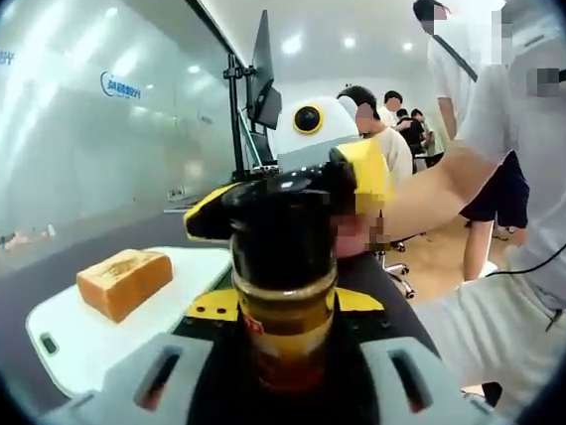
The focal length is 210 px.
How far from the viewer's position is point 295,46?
2085 mm

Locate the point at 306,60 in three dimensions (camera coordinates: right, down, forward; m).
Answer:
(0.339, -2.143, 2.385)

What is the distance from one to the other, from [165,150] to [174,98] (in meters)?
0.345

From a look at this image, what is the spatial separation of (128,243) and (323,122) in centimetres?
46.0

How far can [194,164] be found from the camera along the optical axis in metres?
1.255

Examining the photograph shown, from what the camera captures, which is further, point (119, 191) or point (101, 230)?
point (119, 191)

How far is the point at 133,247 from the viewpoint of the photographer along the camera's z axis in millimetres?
346

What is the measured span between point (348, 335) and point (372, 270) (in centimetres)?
14.9

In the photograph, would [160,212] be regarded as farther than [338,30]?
No

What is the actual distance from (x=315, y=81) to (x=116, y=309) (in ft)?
11.804

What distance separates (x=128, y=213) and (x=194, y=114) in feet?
2.922

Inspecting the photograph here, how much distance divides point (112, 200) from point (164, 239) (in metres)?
0.420

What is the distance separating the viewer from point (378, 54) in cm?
210.2

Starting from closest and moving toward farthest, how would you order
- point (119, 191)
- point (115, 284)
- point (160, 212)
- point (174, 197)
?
point (115, 284), point (119, 191), point (160, 212), point (174, 197)

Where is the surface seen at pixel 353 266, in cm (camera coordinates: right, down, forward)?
(7.8, 6.0, 21.7)

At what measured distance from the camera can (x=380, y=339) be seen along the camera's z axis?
0.063 meters

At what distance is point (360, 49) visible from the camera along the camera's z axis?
205.6 centimetres

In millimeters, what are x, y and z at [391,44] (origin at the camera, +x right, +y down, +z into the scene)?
(1478, -2219, 1836)

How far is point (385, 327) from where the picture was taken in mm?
71

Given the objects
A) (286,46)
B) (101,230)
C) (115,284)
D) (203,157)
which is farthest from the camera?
(286,46)

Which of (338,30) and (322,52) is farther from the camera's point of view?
(322,52)

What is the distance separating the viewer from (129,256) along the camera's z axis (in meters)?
0.194

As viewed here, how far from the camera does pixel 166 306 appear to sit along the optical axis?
15.9 centimetres
